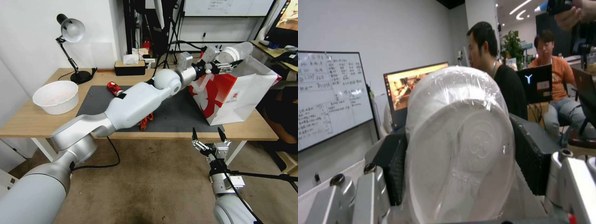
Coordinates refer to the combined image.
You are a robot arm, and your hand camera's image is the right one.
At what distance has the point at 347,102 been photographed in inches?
91.60

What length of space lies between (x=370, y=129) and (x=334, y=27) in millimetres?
1392

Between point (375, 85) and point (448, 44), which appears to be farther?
point (448, 44)

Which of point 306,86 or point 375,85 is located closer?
point 306,86

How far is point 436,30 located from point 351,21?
303.2cm

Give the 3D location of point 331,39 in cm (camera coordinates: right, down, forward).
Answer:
(-173.1, -83.6, 225.0)

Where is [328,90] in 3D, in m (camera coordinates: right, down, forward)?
(-1.641, -0.245, 2.079)

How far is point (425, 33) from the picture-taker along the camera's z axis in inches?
178.29

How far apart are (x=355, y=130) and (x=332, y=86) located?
28.01 inches

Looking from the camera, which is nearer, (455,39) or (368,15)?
(368,15)

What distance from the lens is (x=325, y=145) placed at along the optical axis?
2170 millimetres

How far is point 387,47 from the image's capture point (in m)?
3.21

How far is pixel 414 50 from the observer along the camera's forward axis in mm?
4045

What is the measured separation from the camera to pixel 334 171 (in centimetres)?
228.0

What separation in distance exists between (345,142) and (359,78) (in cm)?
81.7

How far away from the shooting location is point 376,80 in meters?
2.92

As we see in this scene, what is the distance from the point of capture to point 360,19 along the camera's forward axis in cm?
269.6

